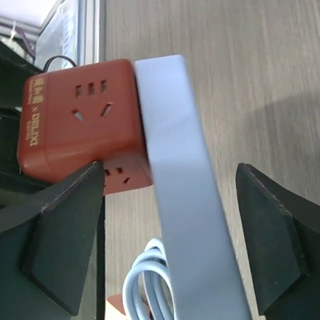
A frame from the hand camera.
my fingertips and the cube at x=78, y=126, less than 2cm apart? Answer in JSON. -> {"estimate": false}
Please report the left/right offset of the strip at x=181, y=196 from the gripper. Answer in cm. Answer in JSON. Positive means right. -> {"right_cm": 0.6}
